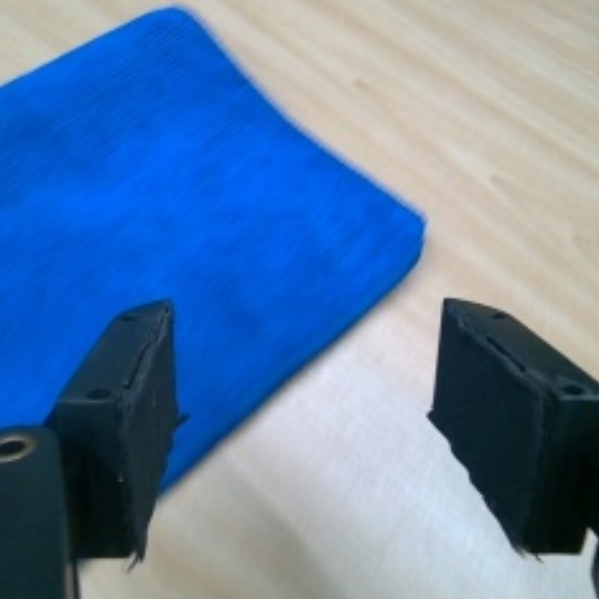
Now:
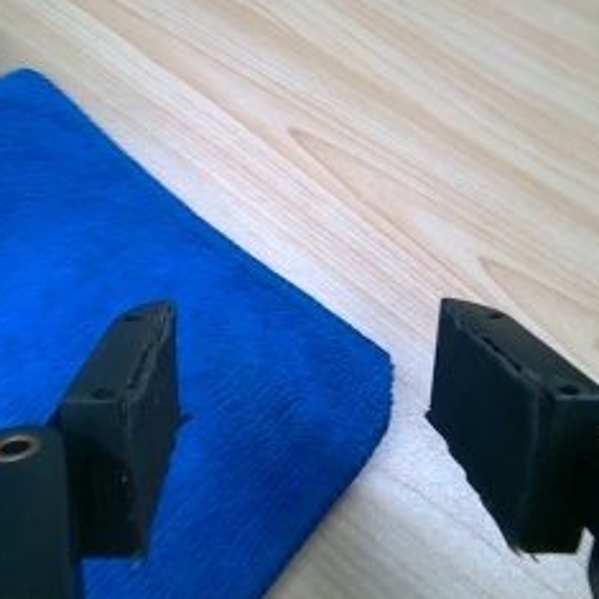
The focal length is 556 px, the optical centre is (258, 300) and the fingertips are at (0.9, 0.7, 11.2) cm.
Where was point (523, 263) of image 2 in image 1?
[524, 183]
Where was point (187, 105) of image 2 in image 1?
[279, 57]
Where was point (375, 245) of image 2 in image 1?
[413, 160]
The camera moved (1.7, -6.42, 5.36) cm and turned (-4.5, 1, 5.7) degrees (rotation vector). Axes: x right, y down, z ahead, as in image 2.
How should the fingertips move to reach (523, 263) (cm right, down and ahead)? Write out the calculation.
Same point in image 1: (524, 183)
Lens distortion: small
With the camera's turn undone = (524, 183) rotated by (4.5, -1, -5.7) degrees = (503, 112)
Disparity in y = 112 - 263 = -151 px
Pixels from centre = 112 - 300 = -188 px
Depth = (focal length * move down - pixels from centre * move ahead) / disparity = (556 * (-6.42) - (-188) * 5.36) / (-151) = (-3569.52 - (-1007.68)) / (-151) = -2561.84 / (-151) = 17.0 cm
Right of the camera = (x - centre x) * depth / focal length = (523 - 258) * 17.0 / 556 = 8.1 cm
Down from the camera = (y - centre y) * depth / focal length = (263 - 300) * 17.0 / 556 = -1.1 cm
From the fingertips = (right, down, depth) - fingertips = (8.1, -1.1, 17.0) - (0.9, 0.7, 11.2) = (7.2, -1.8, 5.8) cm
Is that point where the fingertips would close? no
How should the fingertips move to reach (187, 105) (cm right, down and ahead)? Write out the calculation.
Same point in image 1: (279, 57)
Lens distortion: small
With the camera's turn undone = (279, 57) rotated by (4.5, -1, -5.7) degrees = (243, 3)
Disparity in y = 3 - 105 = -102 px
Pixels from centre = 3 - 300 = -297 px
Depth = (focal length * move down - pixels from centre * move ahead) / disparity = (556 * (-6.42) - (-297) * 5.36) / (-102) = (-3569.52 - (-1591.92)) / (-102) = -1977.6 / (-102) = 19.4 cm
Right of the camera = (x - centre x) * depth / focal length = (187 - 258) * 19.4 / 556 = -2.5 cm
Down from the camera = (y - centre y) * depth / focal length = (105 - 300) * 19.4 / 556 = -6.8 cm
From the fingertips = (right, down, depth) - fingertips = (-2.5, -6.8, 19.4) - (0.9, 0.7, 11.2) = (-3.4, -7.5, 8.2) cm
Is that point where the fingertips would close? no
